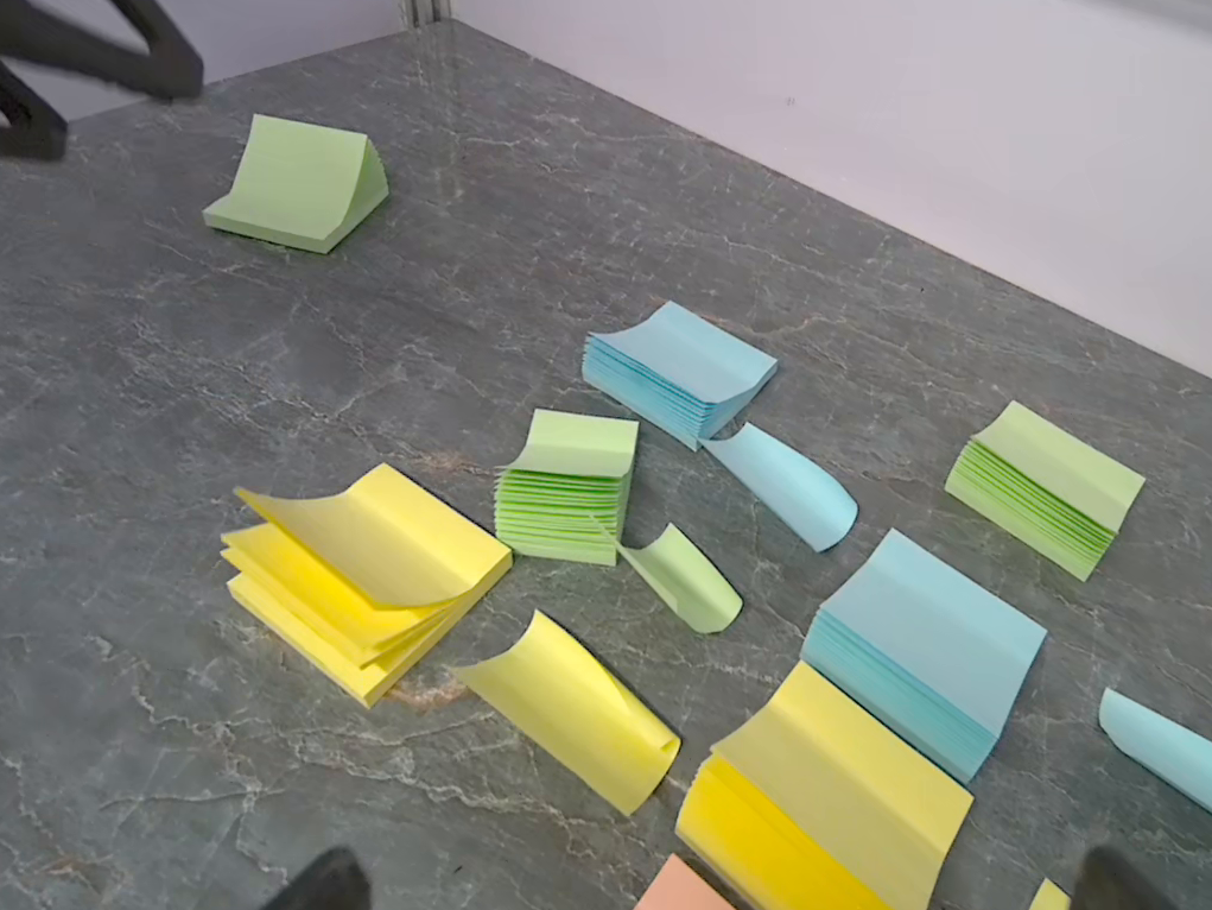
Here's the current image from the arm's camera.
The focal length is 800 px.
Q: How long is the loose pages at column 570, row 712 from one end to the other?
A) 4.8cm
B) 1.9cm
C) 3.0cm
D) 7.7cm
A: D
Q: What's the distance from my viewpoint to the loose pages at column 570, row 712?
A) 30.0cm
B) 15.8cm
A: A
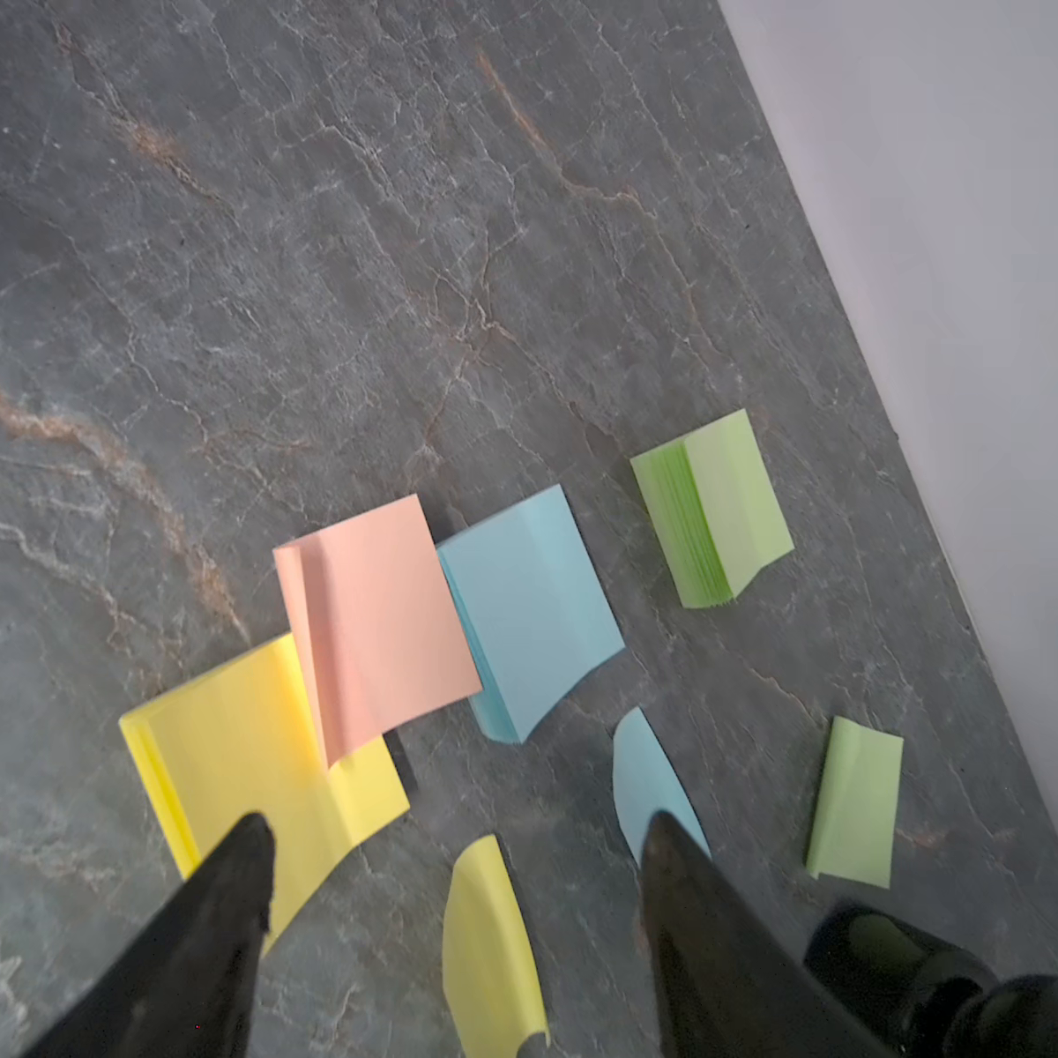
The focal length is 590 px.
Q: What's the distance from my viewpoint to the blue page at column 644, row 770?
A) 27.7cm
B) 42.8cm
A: A
